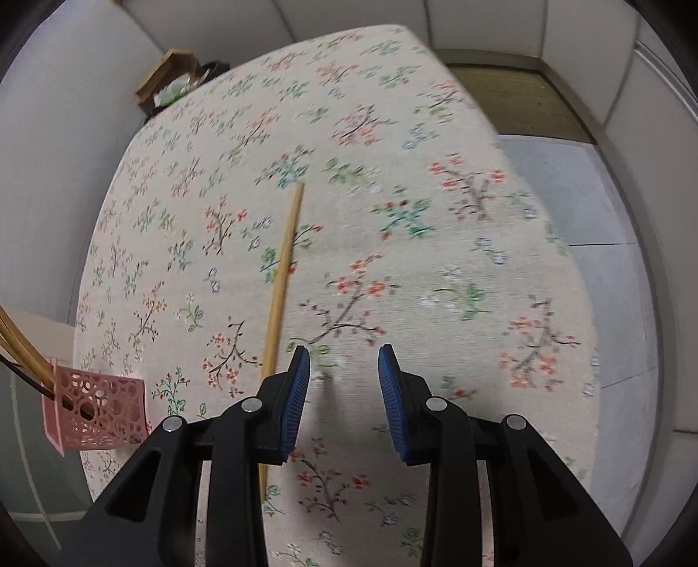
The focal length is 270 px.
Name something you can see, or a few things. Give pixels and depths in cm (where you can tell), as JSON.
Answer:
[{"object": "cloth", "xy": [436, 262], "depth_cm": 15.5}, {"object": "pink holder", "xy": [98, 412]}]

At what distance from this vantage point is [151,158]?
0.303 metres

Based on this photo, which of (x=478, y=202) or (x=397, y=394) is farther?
(x=478, y=202)

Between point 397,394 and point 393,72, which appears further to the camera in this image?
point 393,72

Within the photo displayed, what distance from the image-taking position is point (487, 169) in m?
0.160

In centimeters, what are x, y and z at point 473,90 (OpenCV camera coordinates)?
(38.5, -58.6, 56.4)

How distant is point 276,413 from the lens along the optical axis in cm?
7.6

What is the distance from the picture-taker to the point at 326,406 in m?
0.149

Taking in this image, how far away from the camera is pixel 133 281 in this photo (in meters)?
0.235

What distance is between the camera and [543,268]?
13.3 cm

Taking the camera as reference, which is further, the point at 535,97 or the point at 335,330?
the point at 535,97

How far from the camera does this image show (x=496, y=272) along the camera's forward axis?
0.142 meters

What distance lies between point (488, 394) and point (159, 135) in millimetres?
548

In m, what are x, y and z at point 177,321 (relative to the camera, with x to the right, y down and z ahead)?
(-0.144, 0.028, 0.200)

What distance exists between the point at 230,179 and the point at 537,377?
0.289 metres

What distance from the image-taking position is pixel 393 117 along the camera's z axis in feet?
0.646

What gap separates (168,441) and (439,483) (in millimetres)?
74

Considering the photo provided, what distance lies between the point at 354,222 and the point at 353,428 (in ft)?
0.431
